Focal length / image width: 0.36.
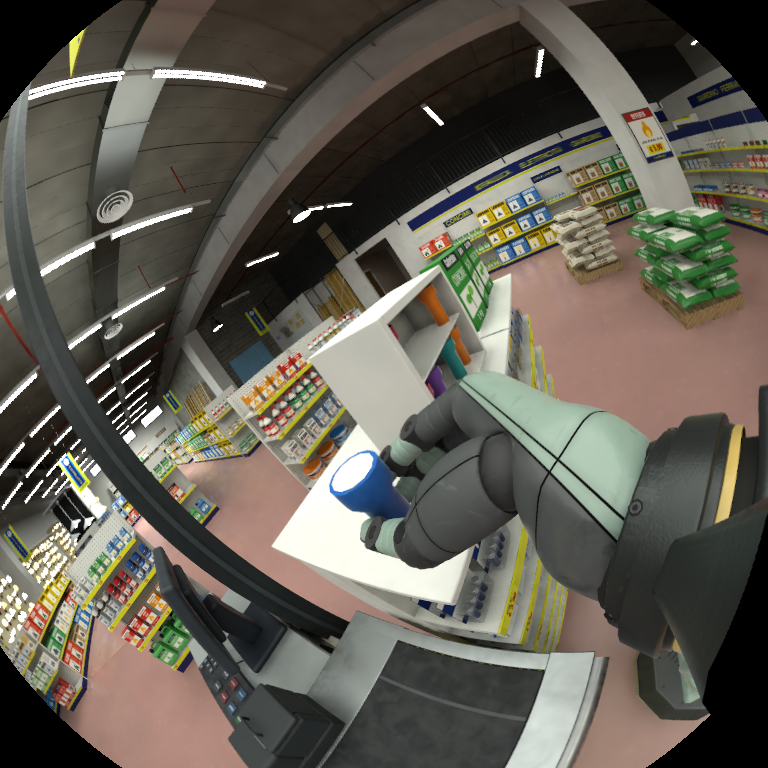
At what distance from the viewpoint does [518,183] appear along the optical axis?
223.84 inches

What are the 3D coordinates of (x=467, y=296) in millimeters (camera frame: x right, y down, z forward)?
(231, -242, 727)

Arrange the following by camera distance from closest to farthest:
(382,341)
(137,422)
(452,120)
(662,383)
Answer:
(382,341), (662,383), (452,120), (137,422)

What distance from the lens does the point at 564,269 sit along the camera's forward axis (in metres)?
4.209

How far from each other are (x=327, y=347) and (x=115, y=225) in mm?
5315

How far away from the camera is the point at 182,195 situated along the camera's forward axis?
12.381 feet

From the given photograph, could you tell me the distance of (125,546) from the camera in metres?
1.345

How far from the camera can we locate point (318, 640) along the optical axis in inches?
23.24

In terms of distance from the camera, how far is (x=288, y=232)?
10.430 meters

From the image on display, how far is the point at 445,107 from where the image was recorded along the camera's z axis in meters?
5.730

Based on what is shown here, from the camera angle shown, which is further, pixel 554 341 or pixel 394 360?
pixel 554 341

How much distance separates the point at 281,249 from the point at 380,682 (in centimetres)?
1459.1

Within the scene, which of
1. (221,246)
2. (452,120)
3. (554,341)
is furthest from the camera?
(452,120)

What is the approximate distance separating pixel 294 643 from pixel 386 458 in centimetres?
83.3

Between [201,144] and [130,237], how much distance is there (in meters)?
2.444

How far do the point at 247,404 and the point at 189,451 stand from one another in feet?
35.381

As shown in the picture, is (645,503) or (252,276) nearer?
(645,503)

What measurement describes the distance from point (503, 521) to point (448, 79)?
9.203 m

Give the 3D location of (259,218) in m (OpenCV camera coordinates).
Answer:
(-3.104, -4.126, 5.666)

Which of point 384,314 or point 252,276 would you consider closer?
point 384,314

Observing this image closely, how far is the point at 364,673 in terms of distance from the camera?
38.4cm

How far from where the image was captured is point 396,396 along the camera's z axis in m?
0.371

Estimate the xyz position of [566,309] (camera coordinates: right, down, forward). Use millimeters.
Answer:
(2371, -968, 3020)
